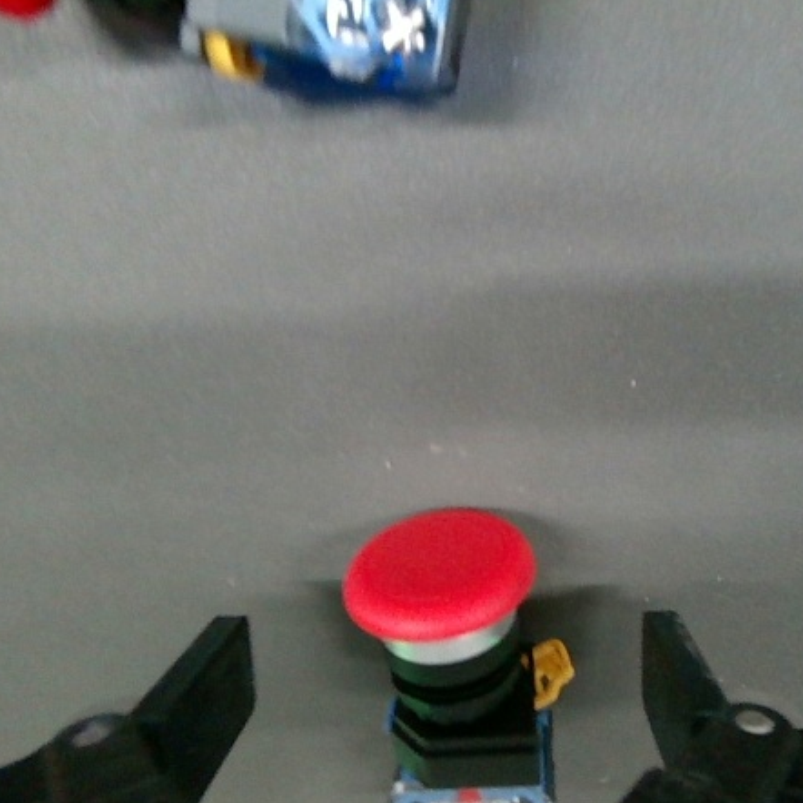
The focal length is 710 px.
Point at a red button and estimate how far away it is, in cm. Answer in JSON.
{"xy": [442, 574], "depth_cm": 14.0}
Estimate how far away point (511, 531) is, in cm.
14.9
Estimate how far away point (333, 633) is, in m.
0.174
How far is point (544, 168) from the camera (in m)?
0.135
